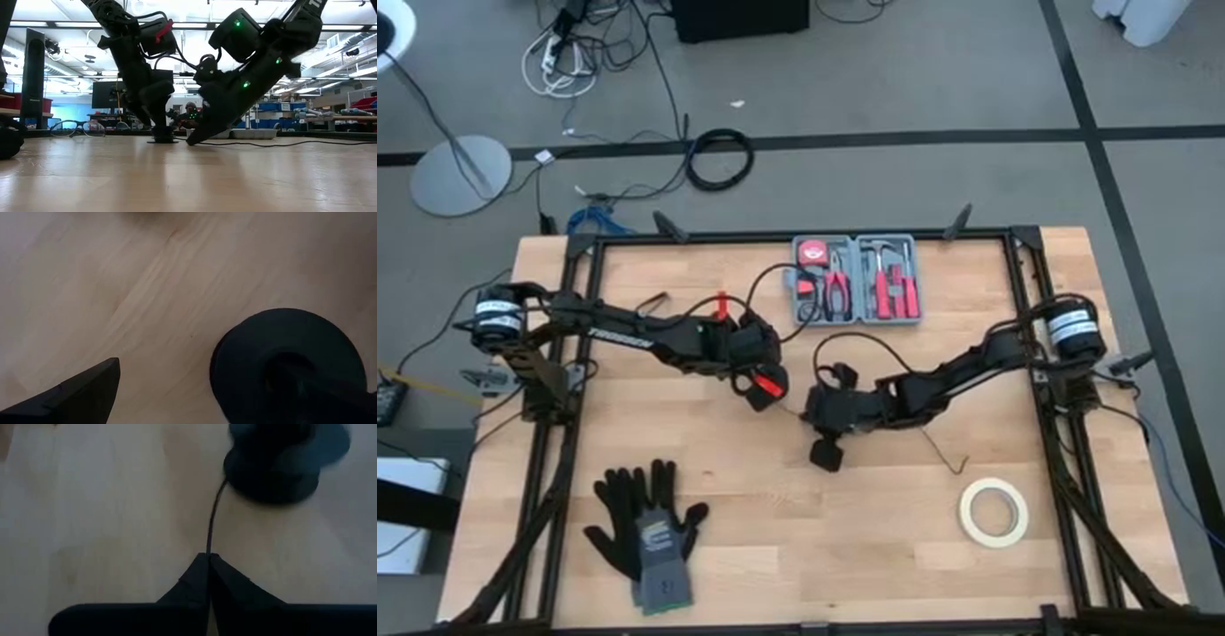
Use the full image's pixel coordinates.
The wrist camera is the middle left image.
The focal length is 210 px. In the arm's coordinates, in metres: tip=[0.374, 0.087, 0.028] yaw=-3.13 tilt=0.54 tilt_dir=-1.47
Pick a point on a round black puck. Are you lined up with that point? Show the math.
Round black puck: at (289, 368)
Going straight down, the gripper lands at: (191, 368)
Offset right in the image ≈ 0.040 m
Offset up in the image ≈ -0.001 m
Image right, in the arm's axes = (cos(yaw), sin(yaw)) = (cos(-3.13), sin(-3.13)) = (-1.000, -0.012)
Image up, in the arm's axes = (-sin(yaw), cos(yaw)) = (0.012, -1.000)
Move = offset right · image right + offset up · image up = 0.040 · (-1.000, -0.012) + (-0.001) · (0.012, -1.000) = (-0.040, 0.001) m
Target = tip + move = (0.374, 0.087) + (-0.040, 0.001) = (0.334, 0.088) m
Length of the move = √((-0.040)² + 0.001²) = 0.040 m
Lined up (within 0.02 m)? 0.040 ≥ 0.02, so no
